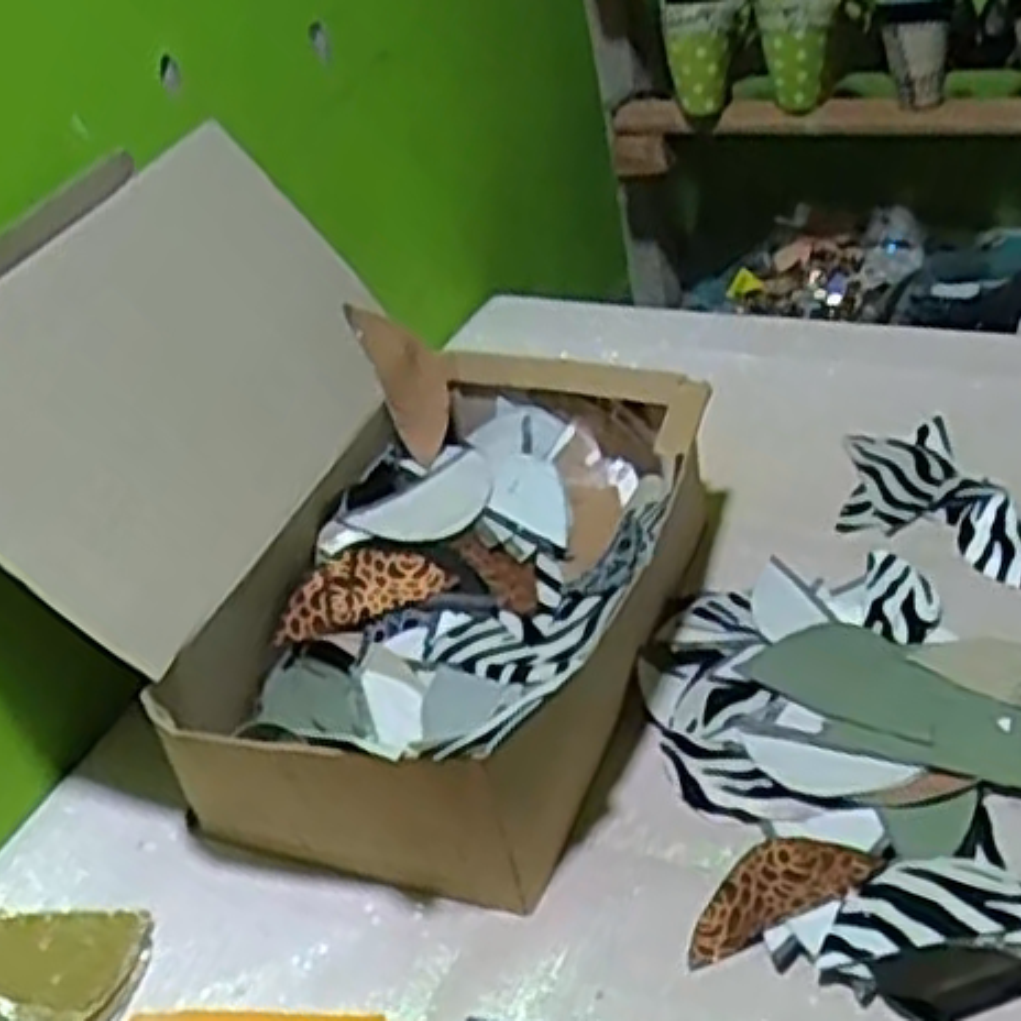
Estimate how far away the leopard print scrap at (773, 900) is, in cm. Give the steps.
Edge pixels: (687, 964), (881, 858)
Real size: about 10.5 cm
Size in pixels = sqrt((881 - 687)^2 + (964 - 858)^2) = 221 px
Focal length: about 1330 px
Distance = focal length * real size / size in pixels = 1330 * 10.5 / 221 = 63.2 cm
